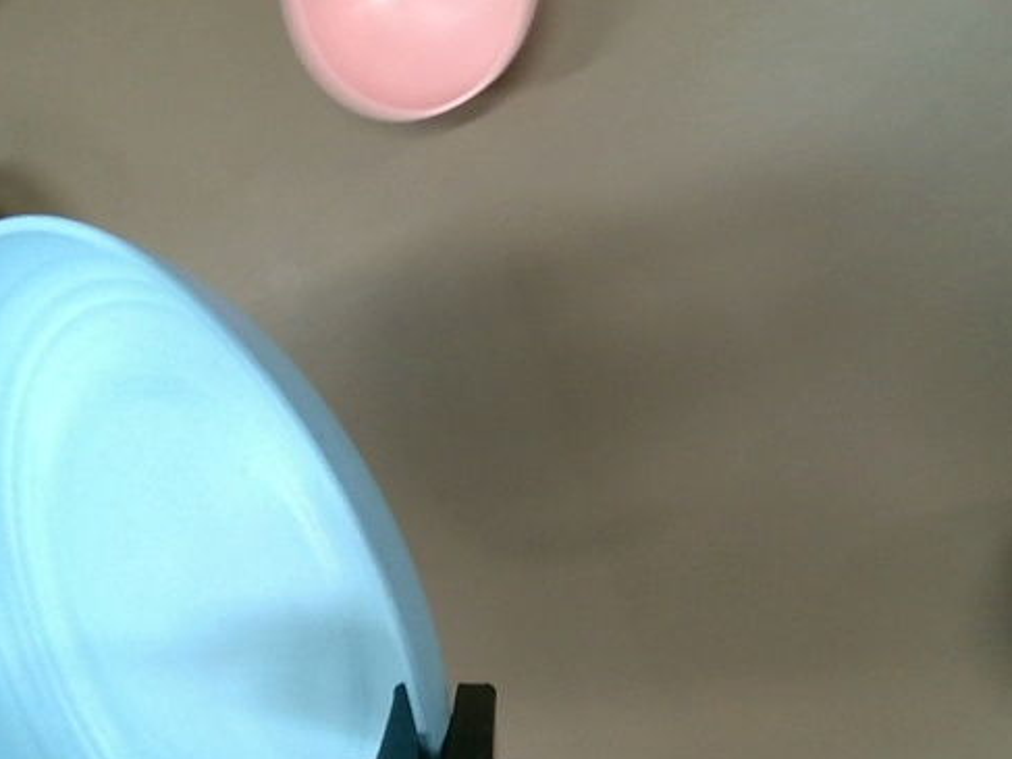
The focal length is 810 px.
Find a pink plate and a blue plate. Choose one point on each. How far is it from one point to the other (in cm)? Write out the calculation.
Pink plate: at (406, 19), depth: about 45.7 cm
Blue plate: at (175, 608), depth: about 21.2 cm
Offset in the image plane: about 28.5 cm
Depth offset = 45.7 - 21.2 = 24.5 cm
Total distance = sqrt(offset in the image plane^2 + depth offset^2) = sqrt(28.5^2 + 24.5^2) = 37.6 cm
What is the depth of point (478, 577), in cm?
57.4
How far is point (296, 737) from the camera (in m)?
0.20
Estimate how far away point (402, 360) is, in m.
0.54
